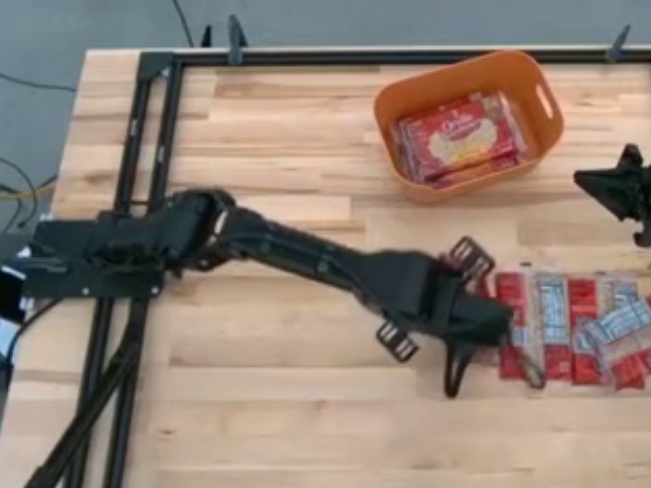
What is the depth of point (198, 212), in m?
0.718
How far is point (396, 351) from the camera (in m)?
0.853
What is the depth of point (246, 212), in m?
0.677
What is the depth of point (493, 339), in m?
0.719
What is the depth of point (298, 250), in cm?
67.9
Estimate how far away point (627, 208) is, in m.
0.836
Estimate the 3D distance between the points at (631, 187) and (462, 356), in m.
0.297
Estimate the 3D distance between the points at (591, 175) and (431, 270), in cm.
29.1
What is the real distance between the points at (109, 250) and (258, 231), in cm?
31.8
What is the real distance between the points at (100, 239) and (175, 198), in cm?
23.7
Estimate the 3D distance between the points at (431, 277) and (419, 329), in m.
0.055
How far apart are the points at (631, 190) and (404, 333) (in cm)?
34.1
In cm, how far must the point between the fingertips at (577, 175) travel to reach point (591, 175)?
2.1
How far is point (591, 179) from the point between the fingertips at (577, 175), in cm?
2.2
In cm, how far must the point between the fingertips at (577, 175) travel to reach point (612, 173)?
4.8
